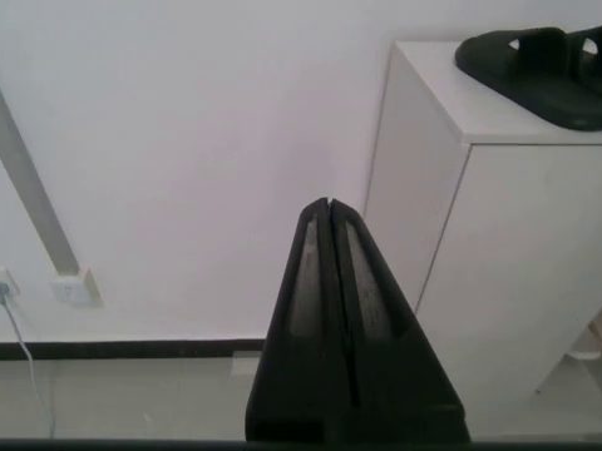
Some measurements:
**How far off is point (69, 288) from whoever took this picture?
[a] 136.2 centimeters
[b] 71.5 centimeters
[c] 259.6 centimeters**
[b]

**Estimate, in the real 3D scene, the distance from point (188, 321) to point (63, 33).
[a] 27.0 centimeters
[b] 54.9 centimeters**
[b]

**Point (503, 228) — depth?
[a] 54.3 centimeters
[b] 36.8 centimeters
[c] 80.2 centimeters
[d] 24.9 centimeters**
[b]

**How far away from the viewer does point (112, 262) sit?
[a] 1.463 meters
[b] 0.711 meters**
[b]

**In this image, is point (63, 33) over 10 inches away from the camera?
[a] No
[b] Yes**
[b]

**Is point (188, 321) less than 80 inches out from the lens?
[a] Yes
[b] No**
[a]

